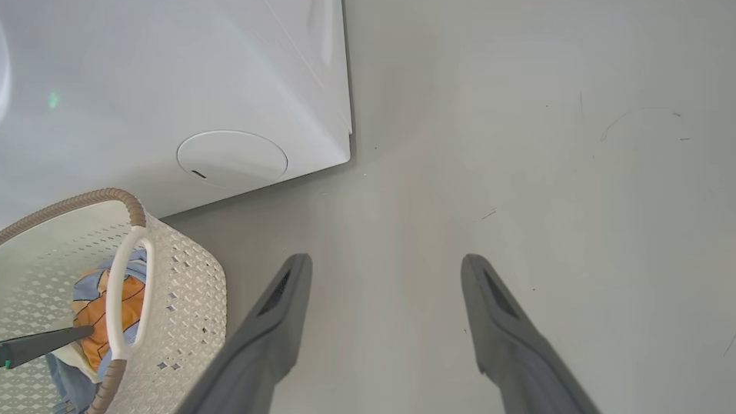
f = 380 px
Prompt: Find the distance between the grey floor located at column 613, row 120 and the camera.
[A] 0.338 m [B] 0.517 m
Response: A

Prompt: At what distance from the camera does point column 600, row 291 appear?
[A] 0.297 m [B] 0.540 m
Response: A

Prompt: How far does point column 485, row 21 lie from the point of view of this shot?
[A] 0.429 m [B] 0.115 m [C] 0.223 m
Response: A

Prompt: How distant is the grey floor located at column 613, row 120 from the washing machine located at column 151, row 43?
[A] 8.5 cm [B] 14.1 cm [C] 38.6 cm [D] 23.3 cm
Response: C

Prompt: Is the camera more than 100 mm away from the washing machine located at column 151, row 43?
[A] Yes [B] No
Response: A

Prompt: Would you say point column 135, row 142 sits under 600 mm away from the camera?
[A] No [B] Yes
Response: B

